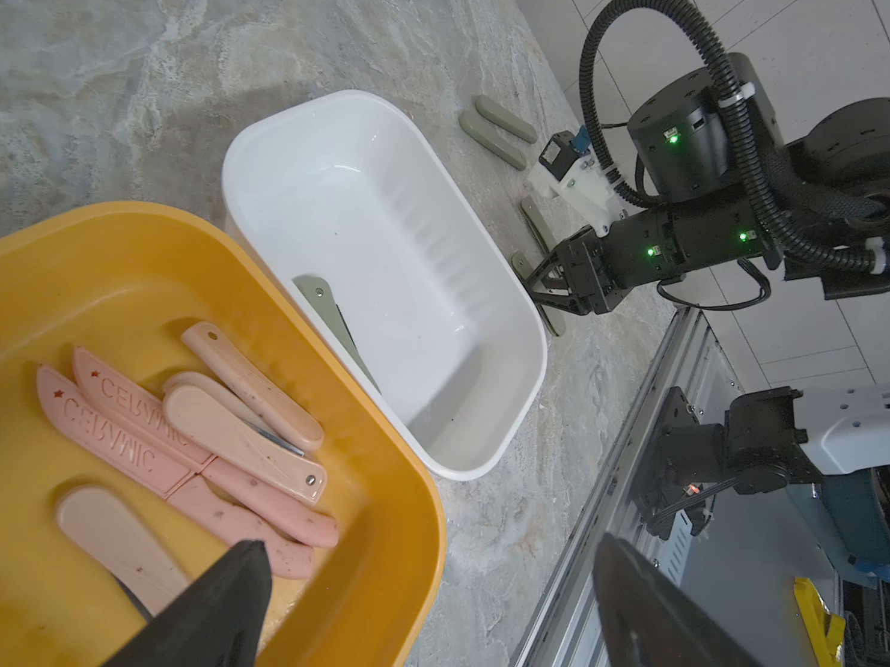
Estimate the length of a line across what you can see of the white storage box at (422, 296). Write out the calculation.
Real span ~ 24.3 cm
Opposite edges: (269, 117), (524, 416)
Span in pixels = sqrt((524 - 269)**2 + (416 - 117)**2) = 393 px
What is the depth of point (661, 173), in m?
0.261
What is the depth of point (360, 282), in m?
0.307
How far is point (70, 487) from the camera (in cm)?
18.8
